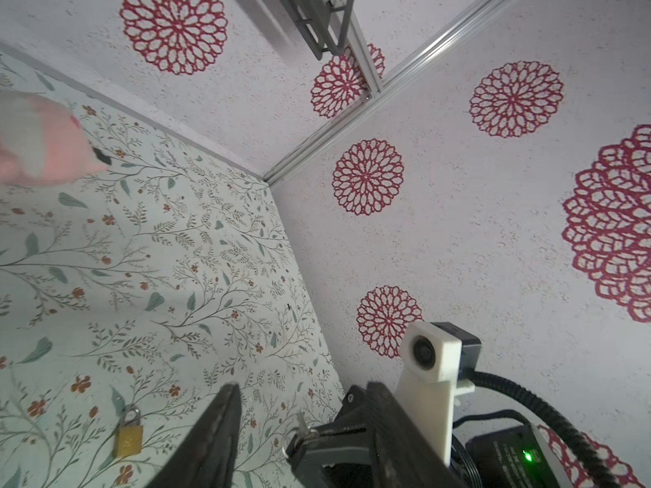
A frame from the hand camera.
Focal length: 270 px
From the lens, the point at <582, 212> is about 23.2 inches away.
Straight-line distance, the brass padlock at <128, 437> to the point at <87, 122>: 16.9 inches.
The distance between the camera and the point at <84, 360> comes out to 10.7 inches.
